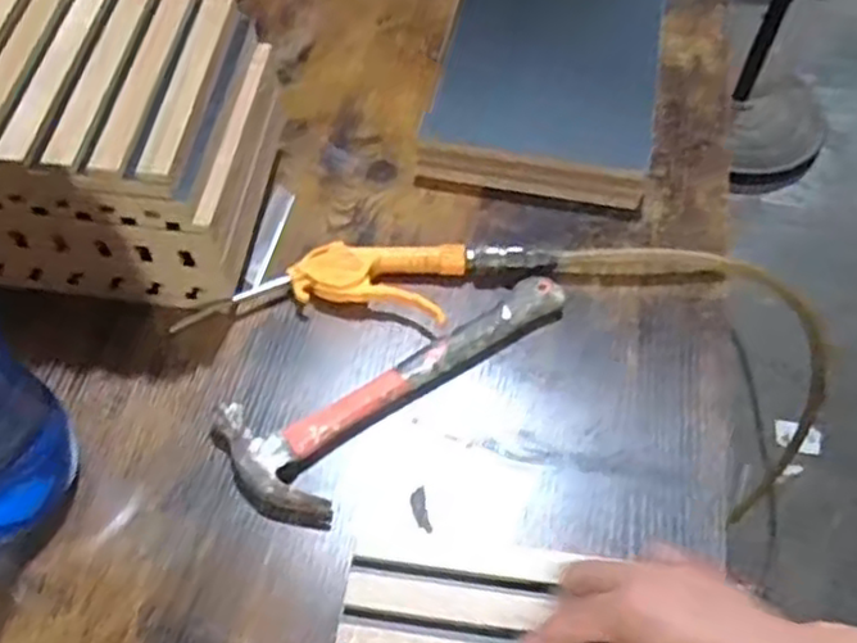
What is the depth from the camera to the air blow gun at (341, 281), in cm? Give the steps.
Edge pixels: (169, 332), (559, 254)
Real span parallel to the image plane ≈ 30.2 cm
Apparent span = √((559 - 169)² + (332 - 254)²) = 398 px
Focal length ≈ 850 px
Distance = focal length · real span / apparent span = 850 · 30.2 / 398 = 64.5 cm
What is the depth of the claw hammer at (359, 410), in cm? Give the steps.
Edge pixels: (213, 441), (566, 297)
Real span parallel to the image plane ≈ 26.9 cm
Apparent span = √((566 - 213)² + (441 - 297)²) = 381 px
Distance = focal length · real span / apparent span = 850 · 26.9 / 381 = 60.0 cm
